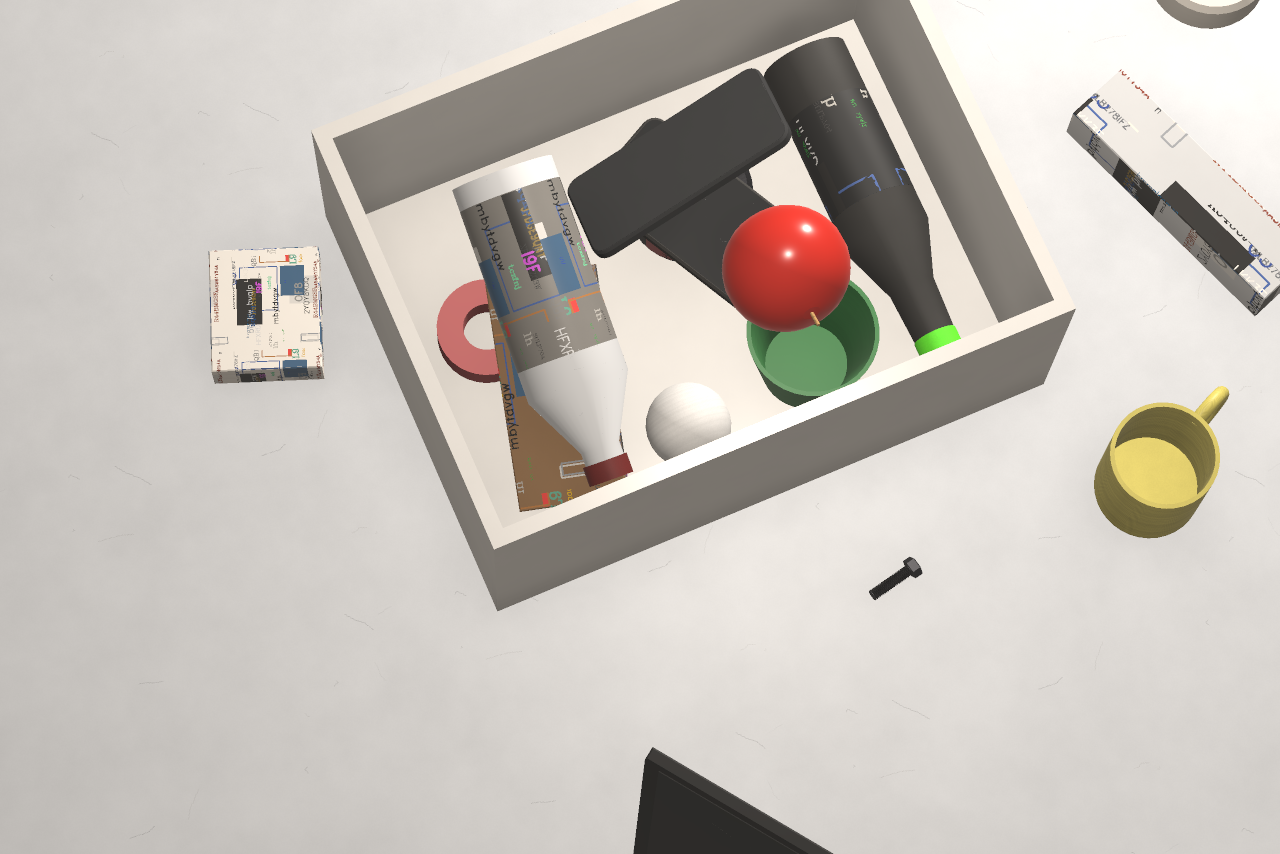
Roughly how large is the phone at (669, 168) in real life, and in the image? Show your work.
Real size ≈ 15.0 cm
Edge pixels: (581, 224), (775, 101)
Apparent size = sqrt((775 - 581)^2 + (224 - 101)^2) = 230 px
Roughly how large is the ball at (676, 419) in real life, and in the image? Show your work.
Real size ≈ 5.4 cm
Edge pixels: (646, 432), (722, 401)
Apparent size = sqrt((722 - 646)^2 + (432 - 401)^2) = 82 px
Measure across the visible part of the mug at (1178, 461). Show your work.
Real size ≈ 7.3 cm
Edge pixels: (1116, 430), (1214, 479)
Apparent size = sqrt((1214 - 1116)^2 + (479 - 430)^2) = 110 px
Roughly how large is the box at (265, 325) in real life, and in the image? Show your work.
Real size ≈ 9.0 cm
Edge pixels: (263, 249), (268, 380)
Apparent size = sqrt((268 - 263)^2 + (380 - 249)^2) = 131 px
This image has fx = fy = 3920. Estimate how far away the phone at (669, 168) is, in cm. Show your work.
Distance = focal length * real size / apparent size = 3920 * 15.0 / 230 = 255.7 cm
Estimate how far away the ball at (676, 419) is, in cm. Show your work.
Distance = focal length * real size / apparent size = 3920 * 5.4 / 82 = 258.1 cm
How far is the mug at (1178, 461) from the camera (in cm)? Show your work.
Distance = focal length * real size / apparent size = 3920 * 7.3 / 110 = 260.1 cm
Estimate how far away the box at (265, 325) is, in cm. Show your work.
Distance = focal length * real size / apparent size = 3920 * 9.0 / 131 = 269.3 cm
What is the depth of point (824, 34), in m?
2.706
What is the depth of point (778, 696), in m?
2.582
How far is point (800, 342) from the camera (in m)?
2.641
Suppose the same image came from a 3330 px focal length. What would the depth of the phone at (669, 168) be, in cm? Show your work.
Distance = focal length * real size / apparent size = 3330 * 15.0 / 230 = 217.2 cm
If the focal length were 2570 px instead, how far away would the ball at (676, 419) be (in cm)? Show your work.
Distance = focal length * real size / apparent size = 2570 * 5.4 / 82 = 169.2 cm
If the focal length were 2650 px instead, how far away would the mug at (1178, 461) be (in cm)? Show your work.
Distance = focal length * real size / apparent size = 2650 * 7.3 / 110 = 175.9 cm
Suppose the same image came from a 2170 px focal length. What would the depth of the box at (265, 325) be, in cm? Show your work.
Distance = focal length * real size / apparent size = 2170 * 9.0 / 131 = 149.1 cm
